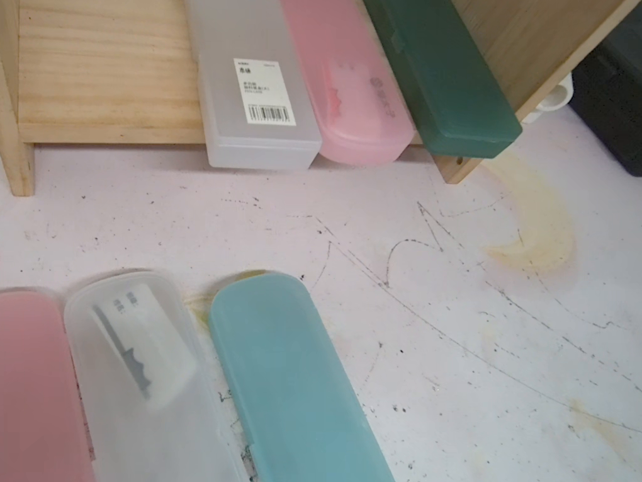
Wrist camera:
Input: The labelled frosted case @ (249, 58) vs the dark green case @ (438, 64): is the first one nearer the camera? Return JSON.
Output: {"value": true}
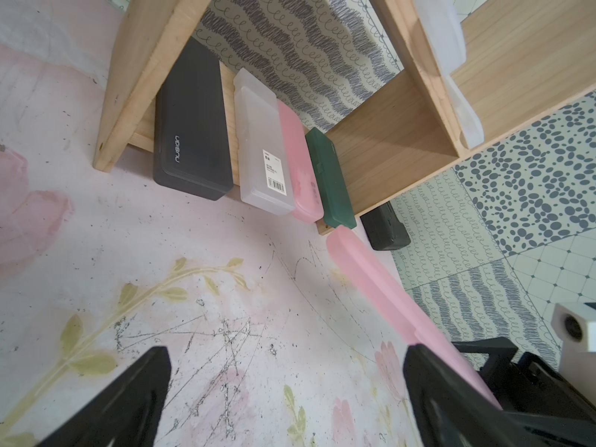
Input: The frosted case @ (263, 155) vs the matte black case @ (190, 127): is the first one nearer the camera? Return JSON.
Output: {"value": false}
